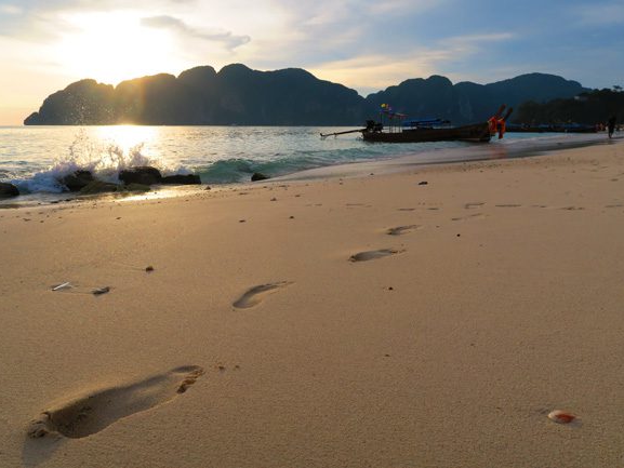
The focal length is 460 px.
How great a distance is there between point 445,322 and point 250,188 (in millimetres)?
7774

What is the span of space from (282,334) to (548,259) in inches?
76.1

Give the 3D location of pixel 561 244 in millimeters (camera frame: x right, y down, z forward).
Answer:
(1824, 79, 3336)

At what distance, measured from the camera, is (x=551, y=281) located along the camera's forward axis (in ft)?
8.47

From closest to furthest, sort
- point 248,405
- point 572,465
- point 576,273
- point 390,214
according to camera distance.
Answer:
point 572,465, point 248,405, point 576,273, point 390,214

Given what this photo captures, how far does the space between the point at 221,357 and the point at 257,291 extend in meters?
0.81

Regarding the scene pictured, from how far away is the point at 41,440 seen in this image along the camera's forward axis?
4.62ft

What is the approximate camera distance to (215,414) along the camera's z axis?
1496mm

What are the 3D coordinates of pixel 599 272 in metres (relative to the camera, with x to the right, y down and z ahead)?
(1.69, 0.23, 2.68)

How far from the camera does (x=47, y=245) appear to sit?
4.05 meters

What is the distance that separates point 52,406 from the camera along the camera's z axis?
5.14 ft

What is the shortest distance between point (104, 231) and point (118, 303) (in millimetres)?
2278

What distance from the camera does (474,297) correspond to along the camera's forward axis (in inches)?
94.0

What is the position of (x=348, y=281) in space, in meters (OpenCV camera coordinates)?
(0.22, 0.29, 2.75)

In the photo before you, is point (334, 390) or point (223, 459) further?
point (334, 390)

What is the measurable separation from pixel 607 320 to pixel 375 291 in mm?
1097

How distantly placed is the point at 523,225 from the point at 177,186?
9741 mm

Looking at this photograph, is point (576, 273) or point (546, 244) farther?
point (546, 244)

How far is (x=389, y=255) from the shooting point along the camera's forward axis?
328 centimetres

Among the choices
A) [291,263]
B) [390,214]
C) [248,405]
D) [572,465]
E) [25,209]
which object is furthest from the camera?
[25,209]

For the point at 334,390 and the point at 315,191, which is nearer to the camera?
the point at 334,390

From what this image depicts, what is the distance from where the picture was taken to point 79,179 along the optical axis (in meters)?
11.9

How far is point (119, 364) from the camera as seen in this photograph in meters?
1.86
